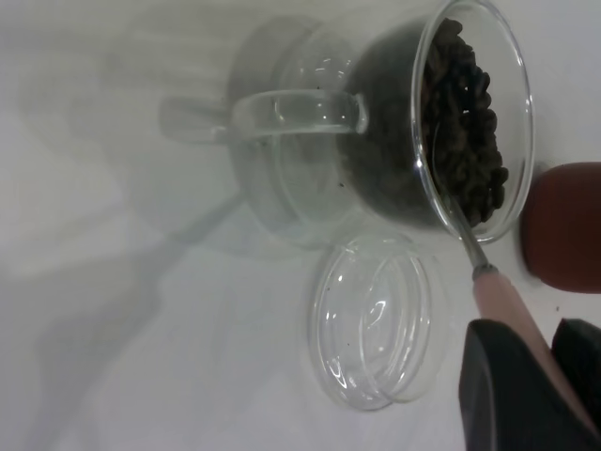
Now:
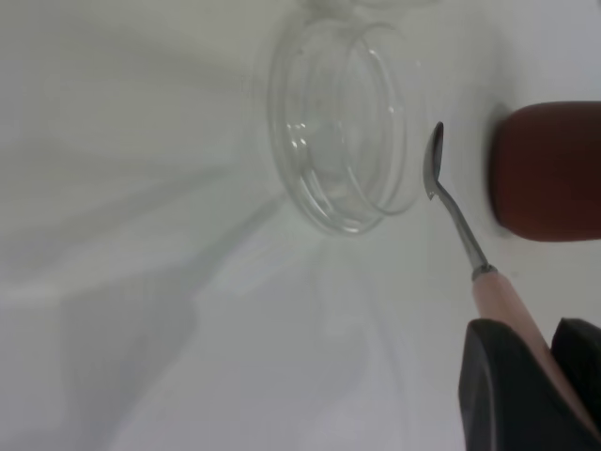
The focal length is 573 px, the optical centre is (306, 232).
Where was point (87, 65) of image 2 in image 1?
[171, 420]
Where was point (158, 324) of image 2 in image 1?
out of view
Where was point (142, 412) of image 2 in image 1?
out of view
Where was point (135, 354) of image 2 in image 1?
out of view
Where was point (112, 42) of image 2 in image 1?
[184, 391]
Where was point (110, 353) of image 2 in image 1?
out of view
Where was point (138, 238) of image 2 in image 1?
out of view
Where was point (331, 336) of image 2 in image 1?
out of view
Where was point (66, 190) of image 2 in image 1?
out of view
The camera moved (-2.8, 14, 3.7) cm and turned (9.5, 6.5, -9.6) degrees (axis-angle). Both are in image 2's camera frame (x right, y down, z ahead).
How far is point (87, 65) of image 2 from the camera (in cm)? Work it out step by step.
Same point in image 1: (171, 420)
Lens distortion: small
With the camera's turn undone = (171, 420) rotated by (-9.5, -6.5, 9.6) degrees = (46, 507)
Parallax in y = 507 − 65 = 442 px
Pixels from centre = 507 − 232 = 275 px
Depth = (focal length × move down − pixels from centre × move ahead) ÷ parallax = (573 × 14 − 275 × 3.7) ÷ 442 = (8022 − 1017.5) ÷ 442 = 7004.5 ÷ 442 = 15.8 cm
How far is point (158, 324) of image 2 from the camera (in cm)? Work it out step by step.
Same point in image 1: out of view, so can't triangulate
Depth by eye ≈ 17.9 cm
